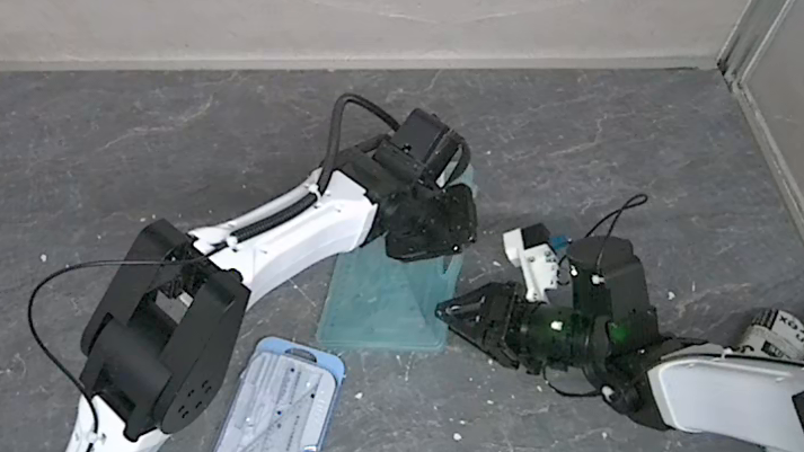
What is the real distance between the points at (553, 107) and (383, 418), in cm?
53.4
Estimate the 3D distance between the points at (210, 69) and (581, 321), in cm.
67.6
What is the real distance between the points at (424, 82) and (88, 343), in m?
0.743
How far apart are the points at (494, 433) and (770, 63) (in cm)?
74.9
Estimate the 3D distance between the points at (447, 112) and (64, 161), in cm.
54.0
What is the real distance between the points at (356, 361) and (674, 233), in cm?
44.9
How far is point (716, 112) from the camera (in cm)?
118.6
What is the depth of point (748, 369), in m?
0.585
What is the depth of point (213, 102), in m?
1.193
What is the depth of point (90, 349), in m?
0.601
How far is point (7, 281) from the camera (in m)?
1.005
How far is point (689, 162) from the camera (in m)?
1.126
